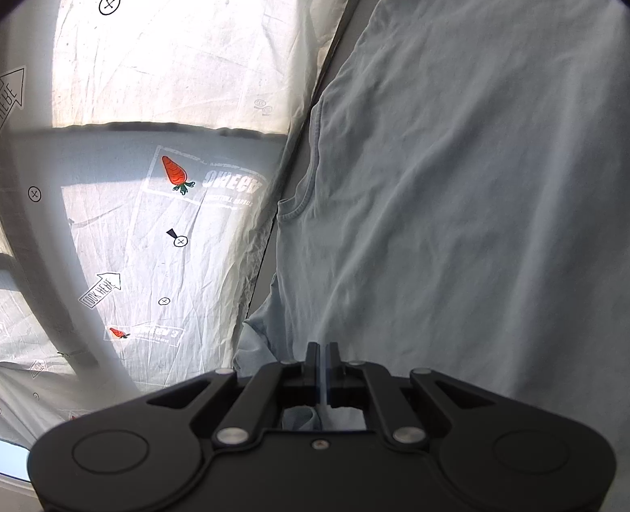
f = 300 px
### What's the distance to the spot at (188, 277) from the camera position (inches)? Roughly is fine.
23

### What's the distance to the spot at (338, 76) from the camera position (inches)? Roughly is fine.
11

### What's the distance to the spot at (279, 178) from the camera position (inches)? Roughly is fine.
17

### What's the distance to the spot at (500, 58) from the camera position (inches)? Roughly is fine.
5

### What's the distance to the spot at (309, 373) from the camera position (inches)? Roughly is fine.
4

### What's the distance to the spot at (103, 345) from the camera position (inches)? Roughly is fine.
25

